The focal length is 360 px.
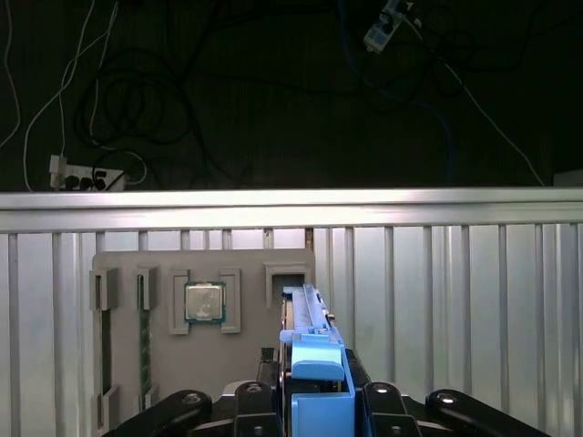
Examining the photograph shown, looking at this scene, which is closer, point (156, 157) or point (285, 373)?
point (285, 373)

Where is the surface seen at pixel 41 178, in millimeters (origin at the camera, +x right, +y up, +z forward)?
(-800, 142, 1140)

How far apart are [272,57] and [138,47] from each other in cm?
43.2

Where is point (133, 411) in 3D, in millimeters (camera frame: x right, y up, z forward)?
(-145, -173, 326)

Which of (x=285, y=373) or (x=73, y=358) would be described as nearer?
(x=285, y=373)

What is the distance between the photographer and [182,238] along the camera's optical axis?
0.34 m

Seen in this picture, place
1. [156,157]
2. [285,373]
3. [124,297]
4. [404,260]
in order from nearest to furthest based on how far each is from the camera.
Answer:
[285,373] < [124,297] < [404,260] < [156,157]

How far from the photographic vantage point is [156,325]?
1.091 feet

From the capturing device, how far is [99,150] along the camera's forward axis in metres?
1.15

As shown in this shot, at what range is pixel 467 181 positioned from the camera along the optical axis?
1223 millimetres

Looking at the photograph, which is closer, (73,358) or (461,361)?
(73,358)

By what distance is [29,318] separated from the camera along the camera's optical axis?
1.096 feet

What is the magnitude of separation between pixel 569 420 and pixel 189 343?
395 mm

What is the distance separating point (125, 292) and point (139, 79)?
1033 mm

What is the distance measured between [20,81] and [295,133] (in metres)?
0.90

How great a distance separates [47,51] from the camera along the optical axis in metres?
1.14

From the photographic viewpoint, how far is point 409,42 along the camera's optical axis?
119.5 centimetres

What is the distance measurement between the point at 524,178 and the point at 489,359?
3.619 ft

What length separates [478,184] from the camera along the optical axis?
4.023 feet

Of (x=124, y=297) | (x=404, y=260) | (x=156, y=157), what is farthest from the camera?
(x=156, y=157)

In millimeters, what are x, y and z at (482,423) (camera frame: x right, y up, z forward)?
(52, -54, 97)

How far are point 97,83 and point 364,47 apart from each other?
87.9 centimetres

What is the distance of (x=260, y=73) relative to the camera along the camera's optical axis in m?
1.17
